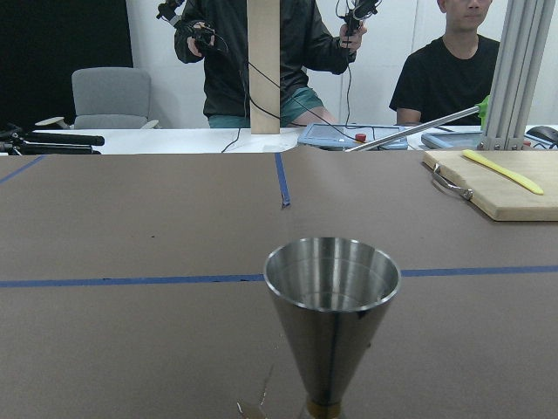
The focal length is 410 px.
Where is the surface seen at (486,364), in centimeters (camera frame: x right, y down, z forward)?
(13.2, 9.8, 25.9)

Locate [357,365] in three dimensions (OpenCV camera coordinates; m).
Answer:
(0.029, 0.057, 0.151)

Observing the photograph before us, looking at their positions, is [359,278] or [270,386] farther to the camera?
[270,386]

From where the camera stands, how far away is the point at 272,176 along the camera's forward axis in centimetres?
59.8

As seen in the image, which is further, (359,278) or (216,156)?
(216,156)

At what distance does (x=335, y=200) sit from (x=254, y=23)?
0.870 meters

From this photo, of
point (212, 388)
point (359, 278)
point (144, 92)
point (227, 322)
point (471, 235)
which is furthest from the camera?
point (144, 92)

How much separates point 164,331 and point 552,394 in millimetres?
250

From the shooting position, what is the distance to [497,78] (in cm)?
66.9

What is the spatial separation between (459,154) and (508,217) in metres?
0.212

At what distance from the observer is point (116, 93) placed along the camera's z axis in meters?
2.191

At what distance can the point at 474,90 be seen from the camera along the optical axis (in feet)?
5.232

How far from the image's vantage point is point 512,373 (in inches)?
9.94

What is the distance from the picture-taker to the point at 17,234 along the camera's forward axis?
42.8 cm

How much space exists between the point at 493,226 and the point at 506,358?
21.6 centimetres

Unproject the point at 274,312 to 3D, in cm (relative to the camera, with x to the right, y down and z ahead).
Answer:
(-0.4, 7.6, 30.8)

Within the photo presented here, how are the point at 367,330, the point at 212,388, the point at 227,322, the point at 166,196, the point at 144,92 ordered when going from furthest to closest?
the point at 144,92 > the point at 166,196 > the point at 227,322 > the point at 212,388 > the point at 367,330

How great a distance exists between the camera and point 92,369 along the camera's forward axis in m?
0.255

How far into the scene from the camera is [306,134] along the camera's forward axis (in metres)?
1.162

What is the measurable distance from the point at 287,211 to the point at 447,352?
0.836 ft

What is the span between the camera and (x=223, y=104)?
1607 mm

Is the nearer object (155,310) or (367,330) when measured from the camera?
(367,330)

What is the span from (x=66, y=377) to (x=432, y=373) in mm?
227
